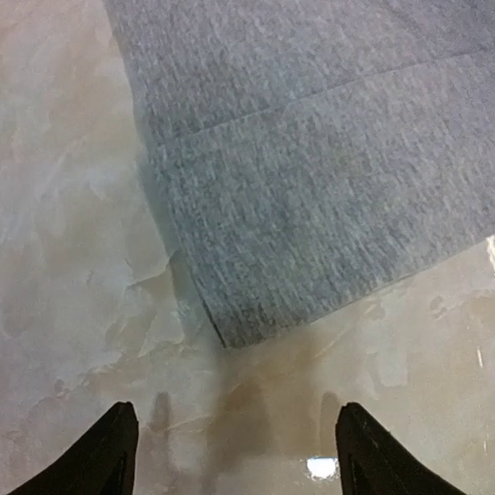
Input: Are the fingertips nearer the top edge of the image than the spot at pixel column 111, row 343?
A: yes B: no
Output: B: no
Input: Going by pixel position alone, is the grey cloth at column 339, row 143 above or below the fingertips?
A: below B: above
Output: B: above
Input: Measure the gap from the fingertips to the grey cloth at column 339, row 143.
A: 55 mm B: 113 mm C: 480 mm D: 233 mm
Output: B: 113 mm
